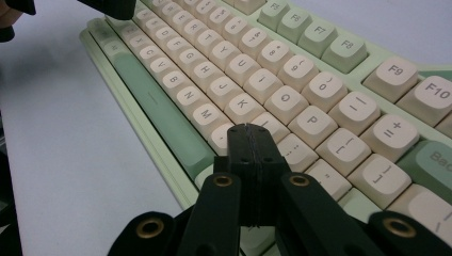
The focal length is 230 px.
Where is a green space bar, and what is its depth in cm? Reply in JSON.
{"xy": [193, 153], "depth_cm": 12.2}
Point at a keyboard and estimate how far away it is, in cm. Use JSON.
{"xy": [211, 65], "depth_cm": 15.1}
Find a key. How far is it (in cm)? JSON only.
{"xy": [425, 102], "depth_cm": 10.3}
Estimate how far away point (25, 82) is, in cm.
22.9
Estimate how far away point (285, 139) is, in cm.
11.4
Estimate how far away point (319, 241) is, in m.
0.045
